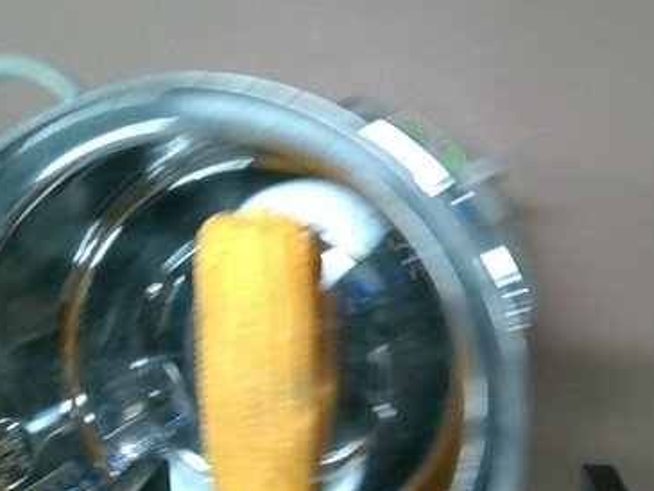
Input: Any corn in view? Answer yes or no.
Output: yes
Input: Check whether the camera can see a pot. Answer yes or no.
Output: yes
